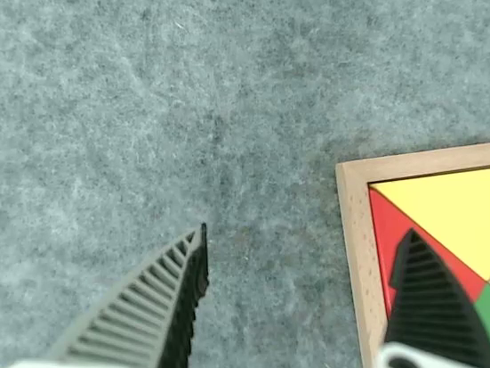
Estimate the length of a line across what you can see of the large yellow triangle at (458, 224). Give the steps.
Actual size ~ 3.9 cm
Edges: (452, 174), (463, 262)
Size in pixels = sqrt((463 - 452)**2 + (262 - 174)**2) = 89 px
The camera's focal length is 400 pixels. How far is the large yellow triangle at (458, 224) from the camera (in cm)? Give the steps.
Depth = focal length * actual size / size in pixels = 400 * 3.9 / 89 = 17.5 cm
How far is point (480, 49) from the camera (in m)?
0.196
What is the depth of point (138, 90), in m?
0.162
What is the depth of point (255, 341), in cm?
16.6
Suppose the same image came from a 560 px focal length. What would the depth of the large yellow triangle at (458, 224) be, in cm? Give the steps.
Depth = focal length * actual size / size in pixels = 560 * 3.9 / 89 = 24.5 cm
